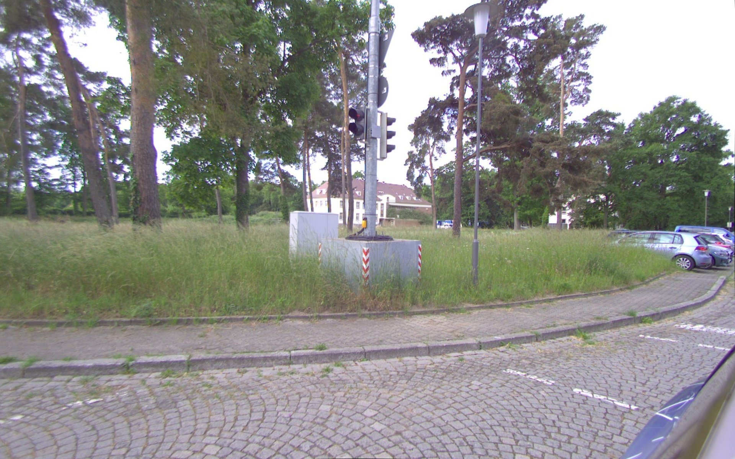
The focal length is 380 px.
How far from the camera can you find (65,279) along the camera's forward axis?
18.6 ft

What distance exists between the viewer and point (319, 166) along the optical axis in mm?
60667

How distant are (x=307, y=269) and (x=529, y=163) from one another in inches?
552

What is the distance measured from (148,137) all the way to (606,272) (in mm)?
11973

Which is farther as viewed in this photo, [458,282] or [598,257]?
[598,257]

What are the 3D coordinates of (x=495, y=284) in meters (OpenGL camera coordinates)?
(2.53, -1.08, -7.24)

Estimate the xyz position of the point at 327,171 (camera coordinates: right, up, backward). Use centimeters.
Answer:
(-561, 805, -5986)

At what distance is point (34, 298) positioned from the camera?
212 inches

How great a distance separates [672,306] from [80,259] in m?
10.3

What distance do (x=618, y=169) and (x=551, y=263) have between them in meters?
73.0

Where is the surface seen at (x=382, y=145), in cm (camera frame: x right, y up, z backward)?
(39, 147, -733)

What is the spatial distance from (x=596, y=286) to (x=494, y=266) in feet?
7.34

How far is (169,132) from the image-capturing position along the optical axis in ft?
54.8

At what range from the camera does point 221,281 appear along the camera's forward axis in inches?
238

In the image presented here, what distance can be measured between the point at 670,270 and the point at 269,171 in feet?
180

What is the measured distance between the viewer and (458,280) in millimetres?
7215

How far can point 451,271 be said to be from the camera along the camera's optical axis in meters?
7.32

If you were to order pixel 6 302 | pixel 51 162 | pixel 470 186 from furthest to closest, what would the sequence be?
pixel 51 162 > pixel 470 186 > pixel 6 302

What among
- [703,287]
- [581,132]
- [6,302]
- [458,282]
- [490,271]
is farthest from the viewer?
[581,132]

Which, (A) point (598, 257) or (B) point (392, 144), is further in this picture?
(A) point (598, 257)

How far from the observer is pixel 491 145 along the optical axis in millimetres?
20288

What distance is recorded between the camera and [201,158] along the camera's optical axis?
1928 cm
